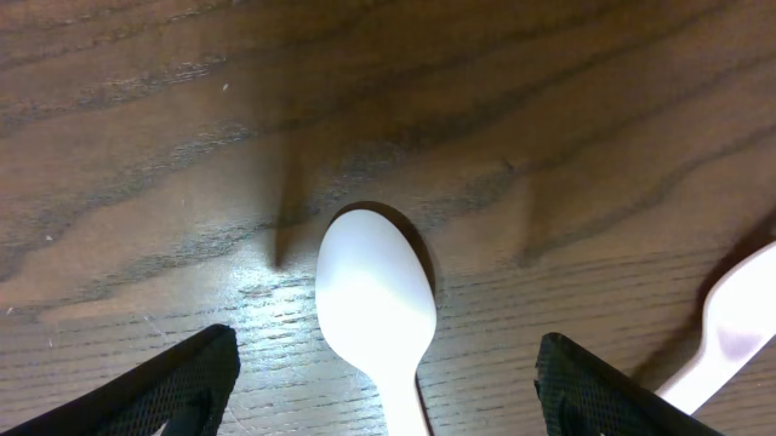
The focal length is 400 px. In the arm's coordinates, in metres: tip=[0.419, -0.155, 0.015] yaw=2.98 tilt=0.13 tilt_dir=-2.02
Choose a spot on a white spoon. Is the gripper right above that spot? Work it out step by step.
White spoon: at (372, 290)
Where the gripper would land: (381, 316)
Gap right in the image ≈ -0.002 m
Gap up in the image ≈ 0.009 m
Image right, in the arm's axes = (cos(yaw), sin(yaw)) = (cos(2.98), sin(2.98)) = (-0.987, 0.161)
Image up, in the arm's axes = (-sin(yaw), cos(yaw)) = (-0.161, -0.987)
Move = gap right × image right + gap up × image up = -0.002 × (-0.987, 0.161) + 0.009 × (-0.161, -0.987) = (0.001, -0.009) m
Target = tip + move = (0.419, -0.155) + (0.001, -0.009) = (0.420, -0.164) m
Distance to move = √(0.001² + (-0.009)²) = 0.009 m
Lined up (within 0.02 m)? 0.009 < 0.02, so yes
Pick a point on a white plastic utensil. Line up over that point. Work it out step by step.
White plastic utensil: at (740, 308)
Where the gripper would land: (381, 316)
Gap right in the image ≈ 0.105 m
Gap up in the image ≈ 0.002 m
Image right, in the arm's axes = (cos(yaw), sin(yaw)) = (cos(2.98), sin(2.98)) = (-0.987, 0.161)
Image up, in the arm's axes = (-sin(yaw), cos(yaw)) = (-0.161, -0.987)
Move = gap right × image right + gap up × image up = 0.105 × (-0.987, 0.161) + 0.002 × (-0.161, -0.987) = (-0.104, 0.015) m
Target = tip + move = (0.419, -0.155) + (-0.104, 0.015) = (0.315, -0.140) m
Distance to move = √((-0.104)² + 0.015²) = 0.105 m
Lined up already (within 0.02 m)? 0.105 ≥ 0.02, so no
